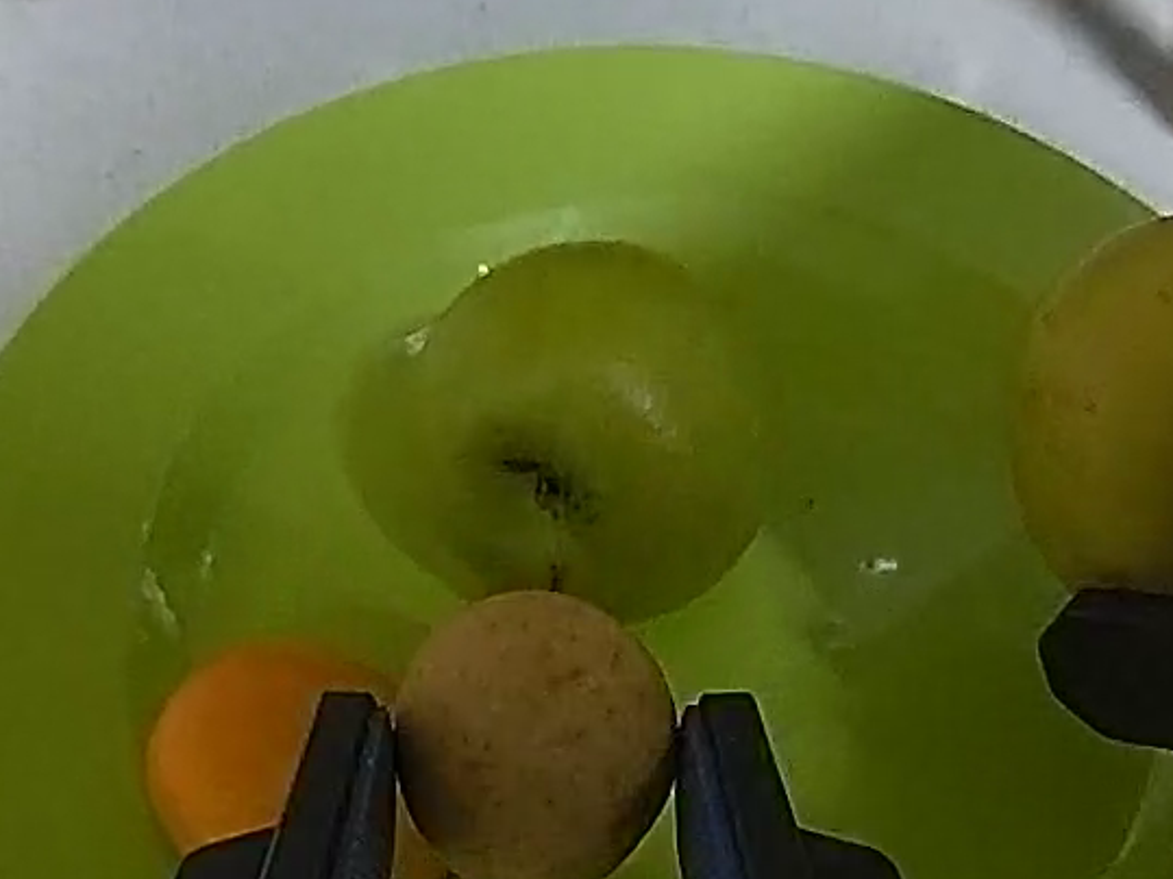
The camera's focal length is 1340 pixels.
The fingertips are 47 millimetres off the counter.
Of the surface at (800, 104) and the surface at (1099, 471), the surface at (800, 104) is lower.
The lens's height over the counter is 170 millimetres.
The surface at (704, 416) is 42 millimetres above the counter.
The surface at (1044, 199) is 19 millimetres above the counter.
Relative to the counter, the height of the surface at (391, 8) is 0 millimetres.
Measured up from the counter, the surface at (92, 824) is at 16 millimetres.
